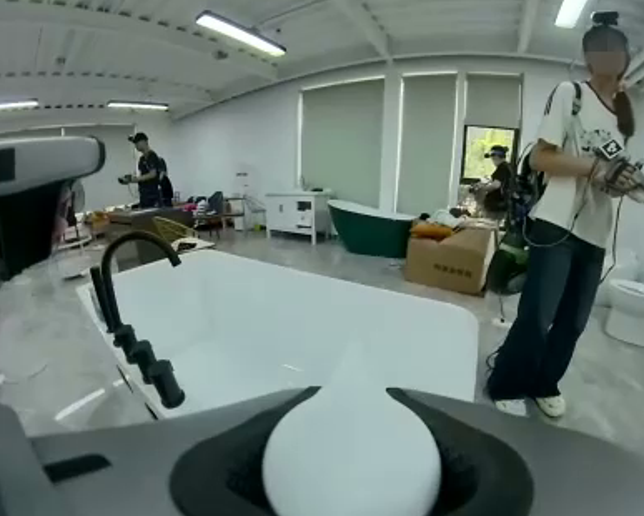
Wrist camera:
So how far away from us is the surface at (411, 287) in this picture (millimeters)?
around 2237 mm
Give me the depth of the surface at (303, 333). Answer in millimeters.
around 1031 mm
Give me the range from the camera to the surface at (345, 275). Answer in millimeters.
around 2587 mm
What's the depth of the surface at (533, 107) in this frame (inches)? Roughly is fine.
around 83 in
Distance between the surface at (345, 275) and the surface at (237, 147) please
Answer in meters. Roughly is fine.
around 3.68 m
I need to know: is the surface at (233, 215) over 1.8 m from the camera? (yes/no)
yes
